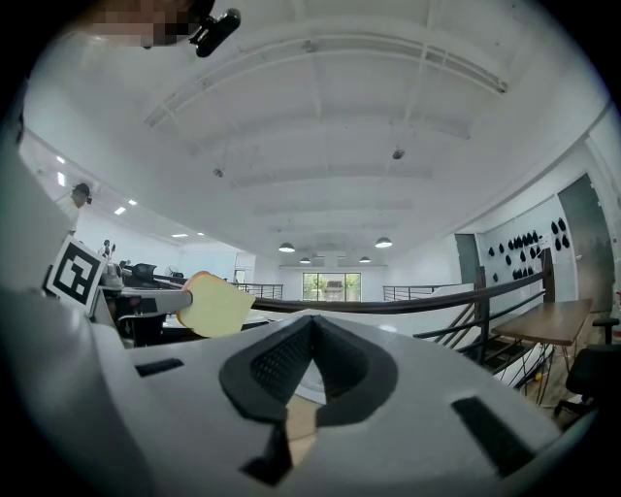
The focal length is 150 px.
What's the camera depth reading for the point at (299, 184)? Tell me briefly.
That's 3.70 meters.

What's the camera depth reading for the point at (218, 221)? Tell me briefly.
That's 5.02 meters.

What's the camera depth reading for the point at (285, 214)? Tell me briefly.
That's 4.86 meters.

What's the camera depth reading for the point at (291, 255)? Tell me briefly.
That's 7.77 meters.

What's the camera depth reading for the point at (352, 265)? Tell me briefly.
That's 7.33 meters.

What's the camera depth reading for the point at (274, 148)? Tell me briefly.
That's 2.60 meters.

distance camera the point at (288, 268)
Tell me briefly.
7.82 meters from the camera.

What's the as-the-crow-flies distance from the point at (218, 221) to the point at (291, 255)? Tell me briefly.
Around 3.97 meters.

